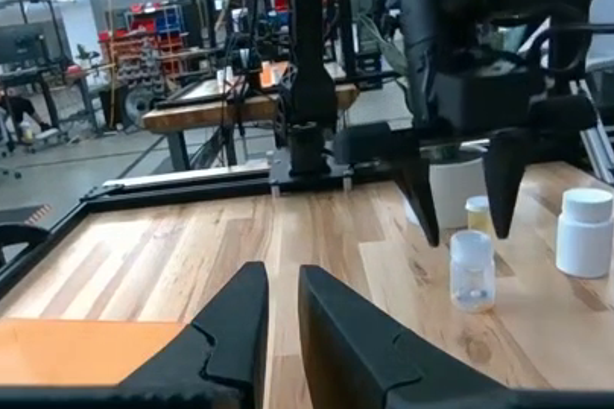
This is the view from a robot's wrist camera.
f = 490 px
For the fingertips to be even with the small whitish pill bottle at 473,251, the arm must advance 27 cm.
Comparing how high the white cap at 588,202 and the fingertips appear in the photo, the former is higher.
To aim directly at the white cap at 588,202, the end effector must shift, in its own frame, down.
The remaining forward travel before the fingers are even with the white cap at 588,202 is 29 cm.
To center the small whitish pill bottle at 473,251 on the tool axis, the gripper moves 18 cm to the right and 12 cm down.
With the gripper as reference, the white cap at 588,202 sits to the right.
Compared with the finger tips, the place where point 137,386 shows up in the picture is lower.
